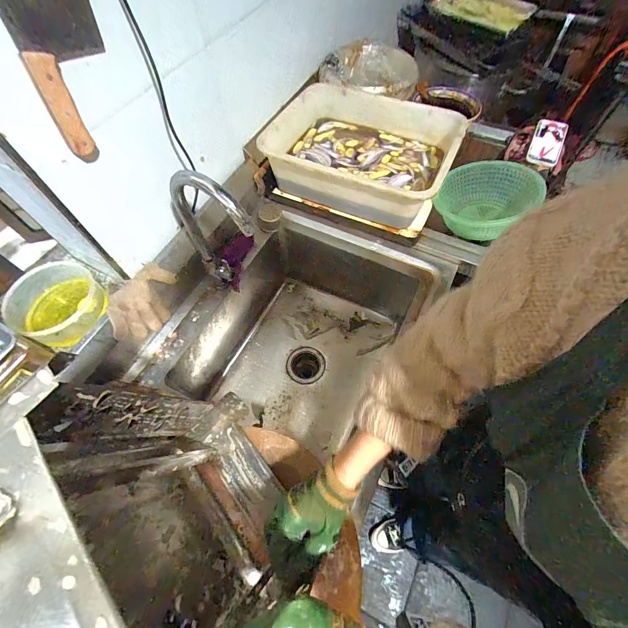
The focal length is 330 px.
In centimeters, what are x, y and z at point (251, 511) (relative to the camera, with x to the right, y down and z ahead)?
(-10.0, 31.3, 52.0)

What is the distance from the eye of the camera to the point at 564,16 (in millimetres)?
1265

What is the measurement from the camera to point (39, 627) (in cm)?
17.7

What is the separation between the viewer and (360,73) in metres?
0.924

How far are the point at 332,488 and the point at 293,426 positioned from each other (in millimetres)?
432

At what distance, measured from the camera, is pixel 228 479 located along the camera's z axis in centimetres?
53.5

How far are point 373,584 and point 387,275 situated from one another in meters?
1.020

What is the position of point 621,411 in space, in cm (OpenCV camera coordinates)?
(20.0, 6.3, 21.3)

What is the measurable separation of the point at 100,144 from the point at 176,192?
205mm

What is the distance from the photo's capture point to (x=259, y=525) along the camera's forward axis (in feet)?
1.682

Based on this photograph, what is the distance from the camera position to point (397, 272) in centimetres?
81.7

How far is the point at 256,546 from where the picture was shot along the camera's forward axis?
50.4 cm

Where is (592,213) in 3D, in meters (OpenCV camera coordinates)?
(0.197, -0.071, 0.232)

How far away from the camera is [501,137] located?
100.6cm

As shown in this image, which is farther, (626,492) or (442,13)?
(442,13)

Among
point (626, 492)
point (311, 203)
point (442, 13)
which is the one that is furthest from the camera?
point (442, 13)

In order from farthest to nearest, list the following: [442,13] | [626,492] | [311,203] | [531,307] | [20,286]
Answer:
[442,13], [311,203], [20,286], [531,307], [626,492]

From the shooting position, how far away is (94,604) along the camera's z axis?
0.571ft

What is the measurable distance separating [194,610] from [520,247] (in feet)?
1.658

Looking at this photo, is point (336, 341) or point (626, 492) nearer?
point (626, 492)

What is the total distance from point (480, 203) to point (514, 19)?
84.1cm

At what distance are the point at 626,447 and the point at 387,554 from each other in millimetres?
1177

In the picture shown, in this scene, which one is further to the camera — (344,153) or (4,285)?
(4,285)
